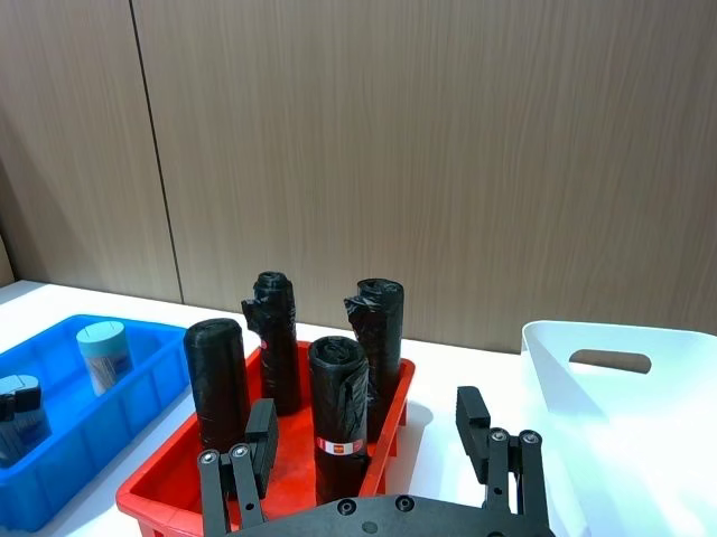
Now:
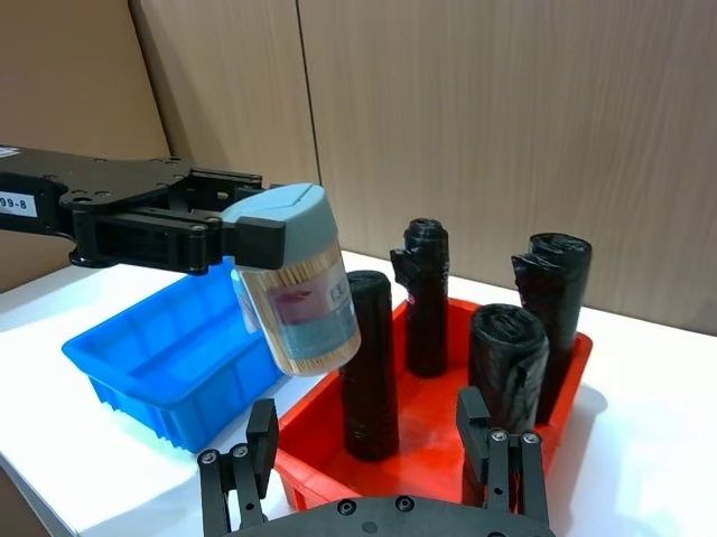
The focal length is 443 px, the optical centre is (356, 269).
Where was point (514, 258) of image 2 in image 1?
[346, 301]
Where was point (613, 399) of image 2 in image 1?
[437, 412]
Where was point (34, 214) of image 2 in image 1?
out of view
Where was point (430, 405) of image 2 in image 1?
[287, 440]
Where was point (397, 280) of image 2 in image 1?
[249, 327]
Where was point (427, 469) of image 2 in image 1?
[285, 497]
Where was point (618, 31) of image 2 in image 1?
[414, 124]
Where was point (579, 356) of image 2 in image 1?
[404, 377]
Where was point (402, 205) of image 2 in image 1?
[255, 261]
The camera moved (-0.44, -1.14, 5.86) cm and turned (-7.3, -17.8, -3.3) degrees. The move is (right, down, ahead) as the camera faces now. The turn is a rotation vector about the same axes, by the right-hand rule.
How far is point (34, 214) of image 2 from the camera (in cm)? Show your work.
Match in image 1: out of view, so can't triangulate
Depth ≈ 17.8 cm
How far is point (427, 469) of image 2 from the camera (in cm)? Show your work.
Match in image 1: (285, 497)
Lens distortion: small
Without the rotation = (285, 497) rotated by (7.3, 17.8, 3.3) degrees = (413, 428)
Disparity in y = 428 − 469 = -41 px
Pixels from centre = 428 − 269 = 159 px
Depth = (focal length × move down − pixels from centre × move ahead) / disparity = (443 × (-1.14) − 159 × 5.86) / (-41) = (-505.02 − 931.74) / (-41) = -1436.76 / (-41) = 35.0 cm
